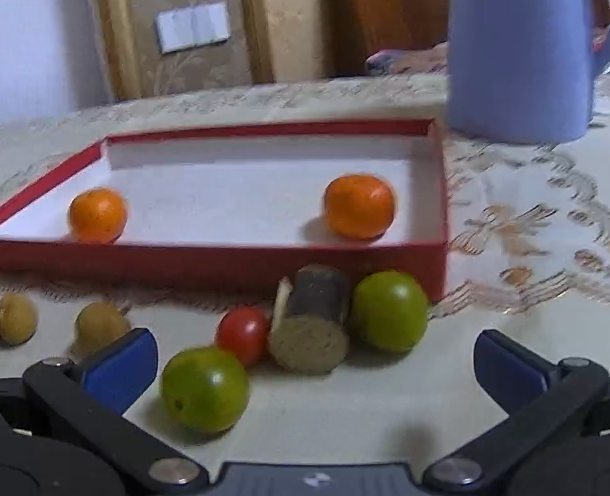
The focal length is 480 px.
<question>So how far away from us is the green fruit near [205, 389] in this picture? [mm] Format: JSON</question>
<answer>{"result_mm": 165}</answer>
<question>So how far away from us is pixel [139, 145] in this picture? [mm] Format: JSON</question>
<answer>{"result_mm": 433}</answer>
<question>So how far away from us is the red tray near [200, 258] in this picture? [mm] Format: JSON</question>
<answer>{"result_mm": 241}</answer>
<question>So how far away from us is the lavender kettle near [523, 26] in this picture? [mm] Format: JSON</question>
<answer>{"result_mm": 356}</answer>
